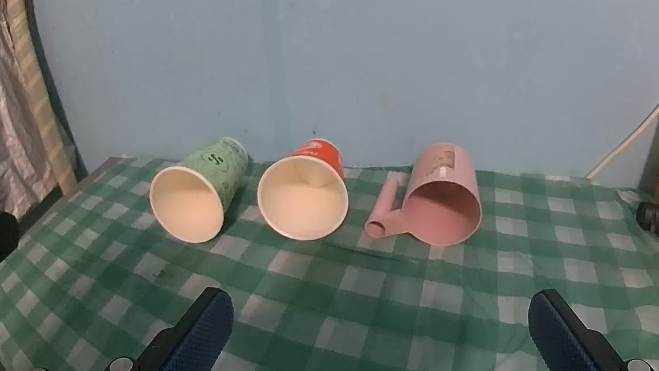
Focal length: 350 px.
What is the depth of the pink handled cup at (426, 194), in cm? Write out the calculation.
Physical size ≈ 9.9 cm
Endpoints: (420, 240), (433, 145)
Size in the image = √((433 - 420)² + (240 - 145)²) = 96 px
Distance from the camera = focal length × physical size / size in the image = 350 × 9.9 / 96 = 36.1 cm
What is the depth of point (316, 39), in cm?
38.2
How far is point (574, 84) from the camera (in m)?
0.369
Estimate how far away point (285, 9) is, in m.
0.364
